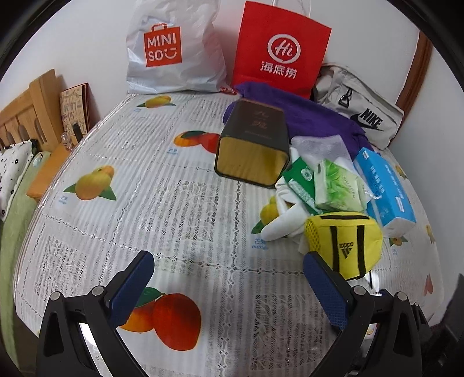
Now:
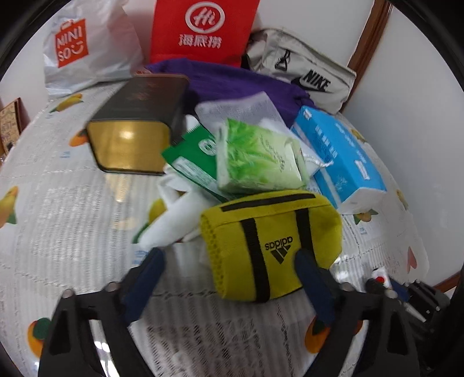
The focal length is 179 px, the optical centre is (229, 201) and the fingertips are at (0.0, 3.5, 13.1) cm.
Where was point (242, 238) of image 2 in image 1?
[330, 237]
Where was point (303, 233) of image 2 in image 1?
[359, 242]
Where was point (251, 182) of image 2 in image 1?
[337, 204]
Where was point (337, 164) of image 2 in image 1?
[383, 198]
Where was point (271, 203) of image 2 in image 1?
[345, 218]
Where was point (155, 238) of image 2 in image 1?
[273, 231]
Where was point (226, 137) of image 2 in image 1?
[324, 172]
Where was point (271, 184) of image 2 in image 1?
[347, 207]
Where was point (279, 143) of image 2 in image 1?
[351, 179]
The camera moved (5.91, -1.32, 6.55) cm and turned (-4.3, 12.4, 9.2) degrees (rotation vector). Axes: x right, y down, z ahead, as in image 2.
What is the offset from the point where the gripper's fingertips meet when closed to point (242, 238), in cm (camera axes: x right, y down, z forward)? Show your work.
Same point in image 1: (330, 237)
Lens distortion: too large to triangulate
Estimated depth ≈ 10.7 cm
Right of the camera = (x - centre x) · depth / focal length = (242 - 229) · 10.7 / 179 = 0.8 cm
Down from the camera = (y - centre y) · depth / focal length = (238 - 201) · 10.7 / 179 = 2.2 cm
Offset = (right, down, depth) - fingertips = (0.8, 2.2, 10.7) - (0.0, 3.5, 13.1) = (0.8, -1.3, -2.4) cm
If I closed now, would that point be between the fingertips? no
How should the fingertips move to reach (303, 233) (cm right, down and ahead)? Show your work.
Same point in image 1: (359, 242)
Lens distortion: too large to triangulate
Estimated depth ≈ 12.6 cm
Right of the camera ≈ 5.7 cm
Down from the camera ≈ 2.5 cm
Offset = (right, down, depth) - fingertips = (5.7, 2.5, 12.6) - (0.0, 3.5, 13.1) = (5.7, -1.0, -0.5) cm
If I closed now, would that point be between the fingertips? no
